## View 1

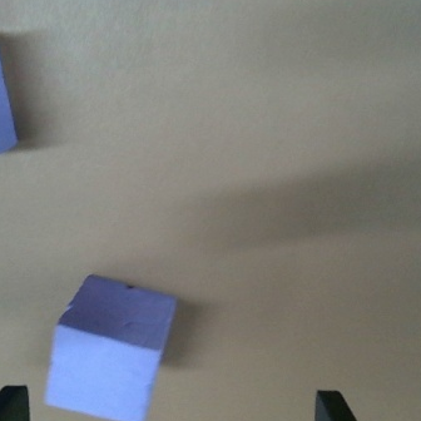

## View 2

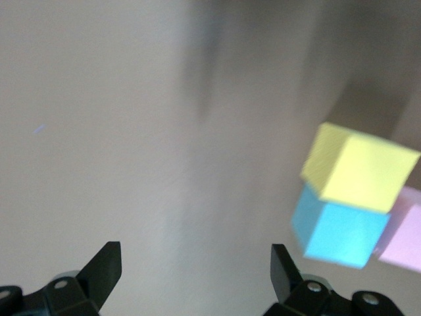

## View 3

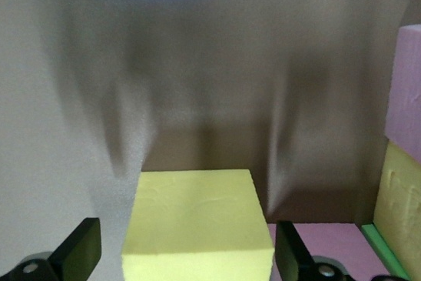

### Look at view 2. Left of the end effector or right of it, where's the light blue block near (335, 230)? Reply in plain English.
Right, as far as I can tell.

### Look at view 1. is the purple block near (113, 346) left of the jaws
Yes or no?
Yes

